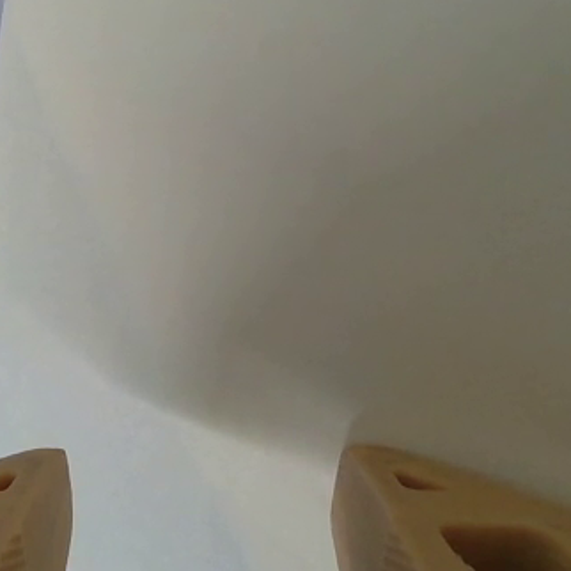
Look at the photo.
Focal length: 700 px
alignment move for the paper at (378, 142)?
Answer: 1.9 centimetres right and 4.6 centimetres up
